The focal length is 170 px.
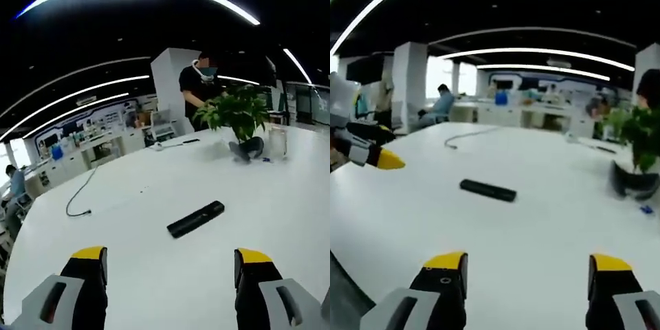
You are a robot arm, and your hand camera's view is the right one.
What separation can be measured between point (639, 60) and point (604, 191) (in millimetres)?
3603

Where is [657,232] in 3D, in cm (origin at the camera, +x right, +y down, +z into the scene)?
(37.2, 15.9, 23.8)

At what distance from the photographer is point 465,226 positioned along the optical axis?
0.32 metres

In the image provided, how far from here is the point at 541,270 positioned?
22.1 centimetres

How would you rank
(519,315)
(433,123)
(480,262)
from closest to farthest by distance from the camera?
(519,315)
(480,262)
(433,123)

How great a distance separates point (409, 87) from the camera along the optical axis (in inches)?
135.38

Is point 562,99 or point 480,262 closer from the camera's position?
point 480,262

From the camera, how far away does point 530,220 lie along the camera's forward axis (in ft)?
1.09

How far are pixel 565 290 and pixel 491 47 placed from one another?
5.76 m

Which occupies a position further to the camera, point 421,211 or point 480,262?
point 421,211

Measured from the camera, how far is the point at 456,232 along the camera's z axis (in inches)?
11.90

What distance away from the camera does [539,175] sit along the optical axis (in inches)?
20.33

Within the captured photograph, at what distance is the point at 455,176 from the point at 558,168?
1.120 feet

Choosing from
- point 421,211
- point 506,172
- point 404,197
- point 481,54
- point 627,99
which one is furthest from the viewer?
point 481,54

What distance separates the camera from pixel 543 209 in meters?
0.37

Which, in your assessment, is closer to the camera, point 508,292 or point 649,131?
point 508,292

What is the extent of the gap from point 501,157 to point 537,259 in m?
0.44

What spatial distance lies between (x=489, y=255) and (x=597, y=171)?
1.646 feet

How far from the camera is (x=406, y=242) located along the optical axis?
0.27 meters

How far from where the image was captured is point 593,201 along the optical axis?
379 millimetres

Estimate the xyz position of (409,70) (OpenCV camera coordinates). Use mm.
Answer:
(-2151, -2247, 3288)

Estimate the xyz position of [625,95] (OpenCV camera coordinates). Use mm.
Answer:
(4177, -2417, 4106)

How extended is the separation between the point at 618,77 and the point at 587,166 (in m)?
5.83
